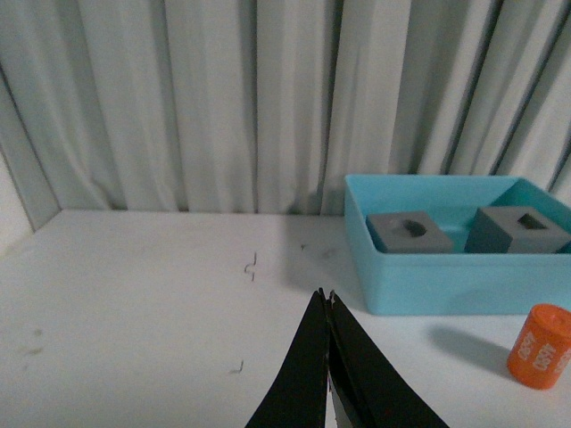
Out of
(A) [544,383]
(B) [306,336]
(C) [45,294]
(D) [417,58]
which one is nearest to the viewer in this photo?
(B) [306,336]

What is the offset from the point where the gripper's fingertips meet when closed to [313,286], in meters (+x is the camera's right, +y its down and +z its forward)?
(0.032, 0.076, 0.415)

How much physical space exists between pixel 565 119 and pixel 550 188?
0.466ft

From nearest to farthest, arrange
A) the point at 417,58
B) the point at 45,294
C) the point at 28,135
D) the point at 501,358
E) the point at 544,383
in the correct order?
the point at 544,383, the point at 501,358, the point at 45,294, the point at 417,58, the point at 28,135

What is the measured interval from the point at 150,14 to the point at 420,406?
60.4cm

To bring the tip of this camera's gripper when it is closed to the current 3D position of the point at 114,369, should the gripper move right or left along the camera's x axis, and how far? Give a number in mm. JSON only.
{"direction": "left", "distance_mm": 198}

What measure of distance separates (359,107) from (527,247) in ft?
1.033

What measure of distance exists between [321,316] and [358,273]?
0.458 m

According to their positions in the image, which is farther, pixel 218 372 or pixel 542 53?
pixel 542 53

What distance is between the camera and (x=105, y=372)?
1.280 feet

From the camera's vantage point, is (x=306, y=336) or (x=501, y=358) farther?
(x=501, y=358)

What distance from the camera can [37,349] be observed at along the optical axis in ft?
1.359

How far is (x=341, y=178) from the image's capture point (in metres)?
0.637

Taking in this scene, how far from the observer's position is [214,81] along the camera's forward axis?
554mm

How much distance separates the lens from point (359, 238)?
0.504 metres

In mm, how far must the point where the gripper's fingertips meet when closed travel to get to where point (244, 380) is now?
325

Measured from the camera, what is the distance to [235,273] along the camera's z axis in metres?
0.541

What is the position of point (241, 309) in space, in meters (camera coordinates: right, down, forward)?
(-0.059, 0.121, 0.477)

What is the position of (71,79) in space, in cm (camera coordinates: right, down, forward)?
(-33.8, -22.1, 55.8)

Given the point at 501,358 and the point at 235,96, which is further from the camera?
the point at 235,96

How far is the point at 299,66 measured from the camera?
543 mm

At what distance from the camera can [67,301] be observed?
485 millimetres

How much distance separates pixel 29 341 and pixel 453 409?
484mm

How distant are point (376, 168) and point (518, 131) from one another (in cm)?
24.5

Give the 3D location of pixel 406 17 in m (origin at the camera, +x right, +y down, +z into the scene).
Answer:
(0.173, -0.288, 0.504)

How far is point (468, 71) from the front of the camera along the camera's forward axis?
55.0 centimetres

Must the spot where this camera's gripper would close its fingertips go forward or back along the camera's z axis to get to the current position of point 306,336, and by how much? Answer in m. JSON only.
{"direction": "back", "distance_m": 0.023}
